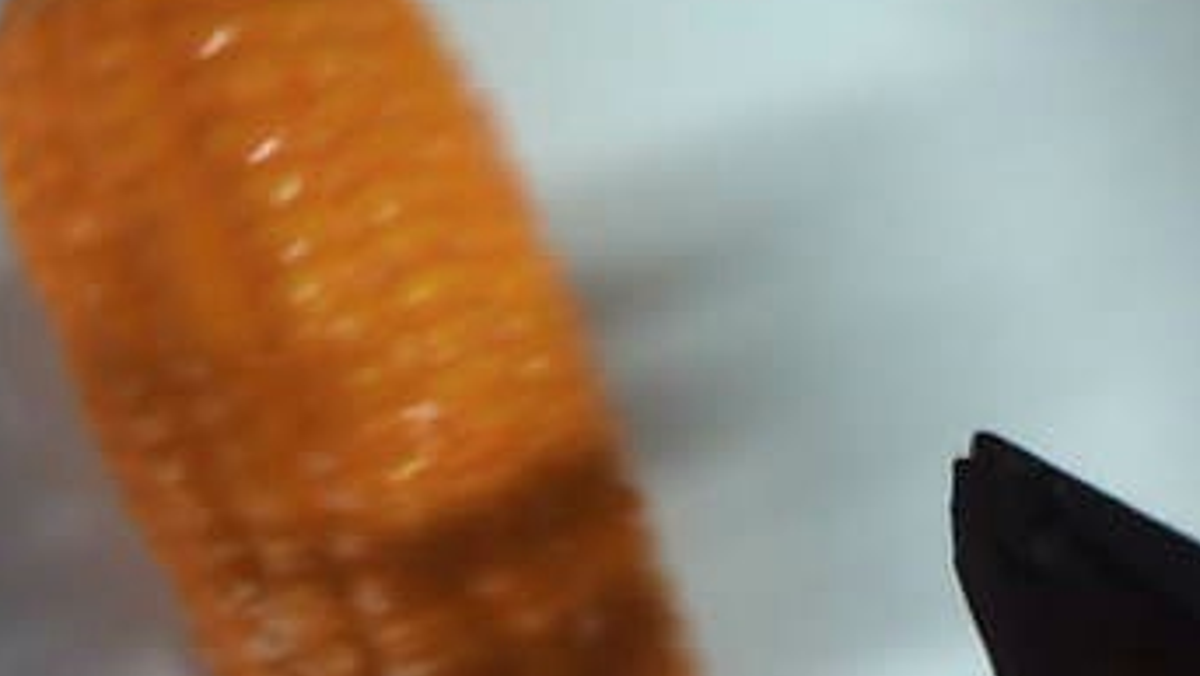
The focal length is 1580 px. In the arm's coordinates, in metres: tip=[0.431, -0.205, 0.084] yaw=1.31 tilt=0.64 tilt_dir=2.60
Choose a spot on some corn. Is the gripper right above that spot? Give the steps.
Corn: pixel (369, 450)
Spot straight below the gripper: (416, 509)
Gap right in the image ≈ -0.004 m
Gap up in the image ≈ 0.005 m
Image right, in the arm's axes = (cos(yaw), sin(yaw)) = (cos(1.31), sin(1.31)) = (0.258, 0.966)
Image up, in the arm's axes = (-sin(yaw), cos(yaw)) = (-0.966, 0.258)
Move = gap right × image right + gap up × image up = -0.004 × (0.258, 0.966) + 0.005 × (-0.966, 0.258) = (-0.006, -0.003) m
New position = tip + move = (0.431, -0.205) + (-0.006, -0.003) = (0.425, -0.208) m
Length of the move = √((-0.006)² + (-0.003)²) = 0.007 m
Lined up (within 0.02 m)? 0.007 < 0.02, so yes
